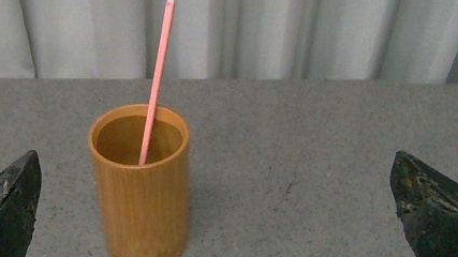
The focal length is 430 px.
Expressed in the hand's own frame, the displacement to the cup is 3.1 cm to the left, 18.3 cm down and 15.8 cm forward.
